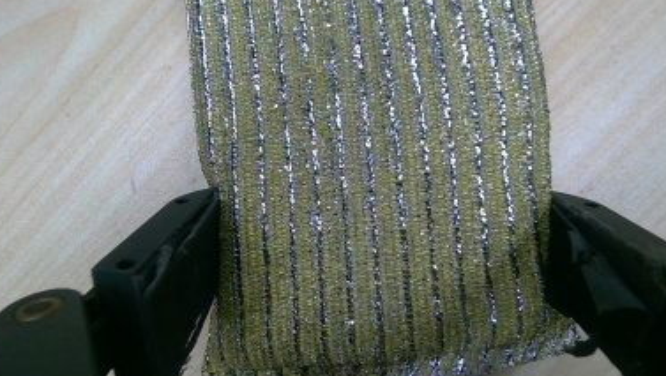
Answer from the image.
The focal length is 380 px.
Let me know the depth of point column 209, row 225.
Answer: 8.6 cm
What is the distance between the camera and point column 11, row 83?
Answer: 11.6 cm
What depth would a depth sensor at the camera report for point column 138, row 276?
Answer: 6.3 cm
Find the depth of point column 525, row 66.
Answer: 9.0 cm
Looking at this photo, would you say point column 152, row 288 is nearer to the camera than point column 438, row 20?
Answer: yes
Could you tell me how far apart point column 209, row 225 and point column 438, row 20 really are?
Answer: 7.2 cm
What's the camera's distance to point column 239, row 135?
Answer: 9.2 cm
